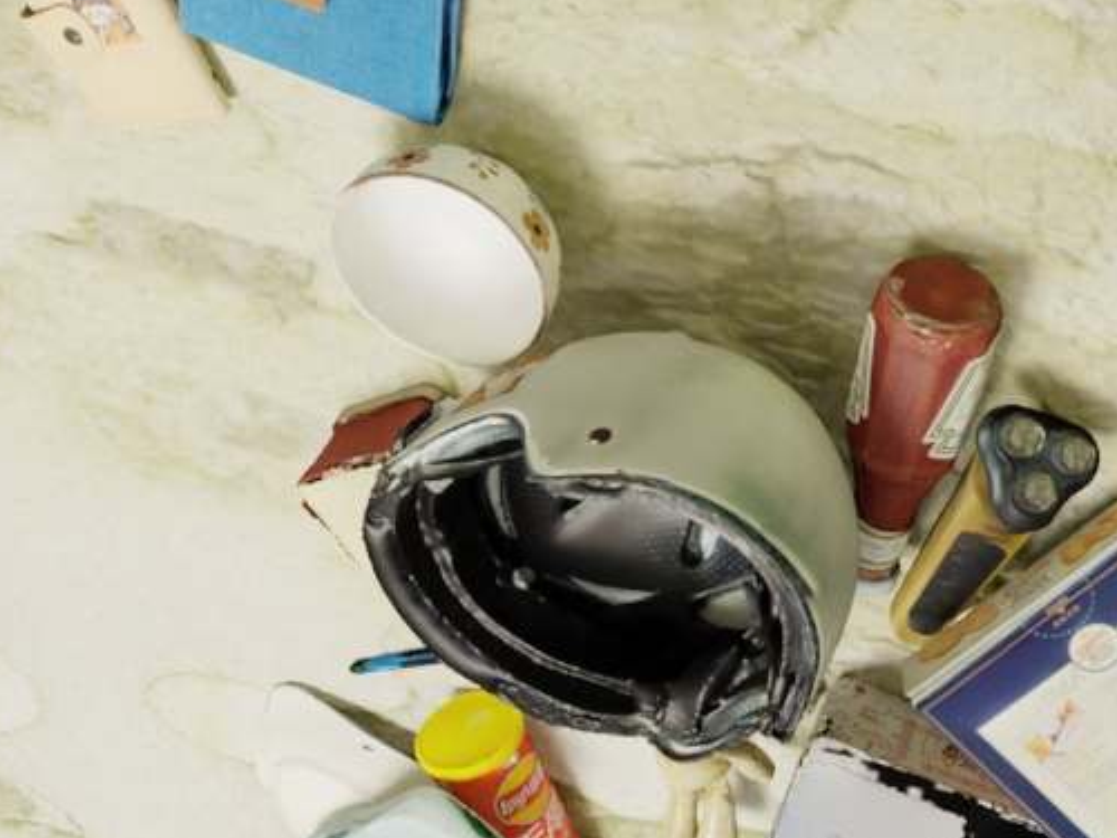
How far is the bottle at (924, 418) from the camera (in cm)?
99.8
